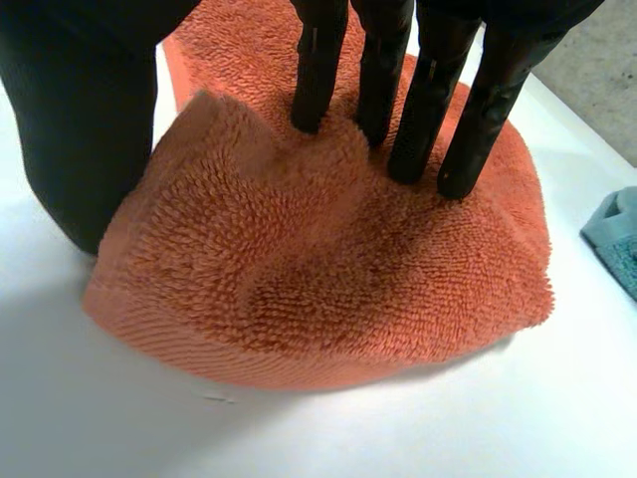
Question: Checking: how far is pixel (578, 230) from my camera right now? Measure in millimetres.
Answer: approx. 283 mm

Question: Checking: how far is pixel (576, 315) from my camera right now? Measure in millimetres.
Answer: approx. 207 mm

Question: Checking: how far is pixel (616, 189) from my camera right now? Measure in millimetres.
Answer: approx. 425 mm

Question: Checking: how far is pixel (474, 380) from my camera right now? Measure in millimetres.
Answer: approx. 145 mm

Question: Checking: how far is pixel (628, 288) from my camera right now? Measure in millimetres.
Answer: approx. 254 mm

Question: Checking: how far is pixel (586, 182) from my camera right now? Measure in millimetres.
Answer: approx. 378 mm

